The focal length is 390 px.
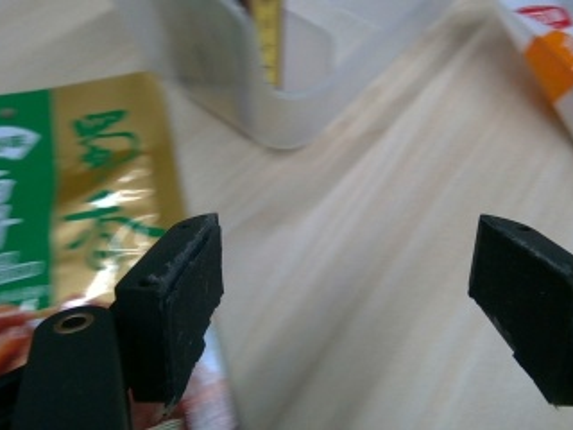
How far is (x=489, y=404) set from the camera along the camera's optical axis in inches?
6.12

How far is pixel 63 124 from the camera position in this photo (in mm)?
219

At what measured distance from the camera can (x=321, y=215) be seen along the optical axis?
20.0 cm

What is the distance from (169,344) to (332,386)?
0.359 ft

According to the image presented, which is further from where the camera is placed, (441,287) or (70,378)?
(441,287)

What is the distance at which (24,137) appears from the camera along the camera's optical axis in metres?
0.214

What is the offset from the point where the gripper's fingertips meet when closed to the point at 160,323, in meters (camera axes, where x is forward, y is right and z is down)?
(-0.044, -0.039, 0.011)

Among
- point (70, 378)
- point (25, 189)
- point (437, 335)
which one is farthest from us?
point (25, 189)

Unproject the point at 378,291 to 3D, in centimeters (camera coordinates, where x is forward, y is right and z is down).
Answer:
(18.0, 4.4, 3.6)

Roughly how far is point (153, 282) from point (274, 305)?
11.3cm

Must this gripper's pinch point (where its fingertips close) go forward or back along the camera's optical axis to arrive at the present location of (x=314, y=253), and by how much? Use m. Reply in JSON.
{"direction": "forward", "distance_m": 0.077}

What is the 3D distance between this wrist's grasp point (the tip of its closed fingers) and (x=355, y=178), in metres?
0.105

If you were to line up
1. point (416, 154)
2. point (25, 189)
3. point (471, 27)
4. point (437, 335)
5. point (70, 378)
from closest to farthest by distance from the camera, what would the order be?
point (70, 378)
point (437, 335)
point (25, 189)
point (416, 154)
point (471, 27)

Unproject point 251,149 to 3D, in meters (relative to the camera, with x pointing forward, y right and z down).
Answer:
(0.221, -0.019, -0.037)

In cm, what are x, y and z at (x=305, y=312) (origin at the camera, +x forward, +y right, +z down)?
(17.5, 0.9, 4.4)

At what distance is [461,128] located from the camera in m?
0.231

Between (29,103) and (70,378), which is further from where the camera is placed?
(29,103)

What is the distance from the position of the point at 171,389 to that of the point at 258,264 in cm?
11.6

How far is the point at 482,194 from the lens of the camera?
0.207m

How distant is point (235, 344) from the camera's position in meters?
0.169

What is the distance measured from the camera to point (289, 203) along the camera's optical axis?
0.204m

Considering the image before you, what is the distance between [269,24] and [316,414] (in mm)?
167

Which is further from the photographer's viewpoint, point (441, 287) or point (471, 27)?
point (471, 27)

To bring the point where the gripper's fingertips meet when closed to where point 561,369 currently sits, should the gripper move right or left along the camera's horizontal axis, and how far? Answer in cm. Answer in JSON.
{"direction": "right", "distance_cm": 3.3}

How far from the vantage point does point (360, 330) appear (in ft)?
0.562

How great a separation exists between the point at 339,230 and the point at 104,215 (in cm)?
11.3

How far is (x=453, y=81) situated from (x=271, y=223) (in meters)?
0.160
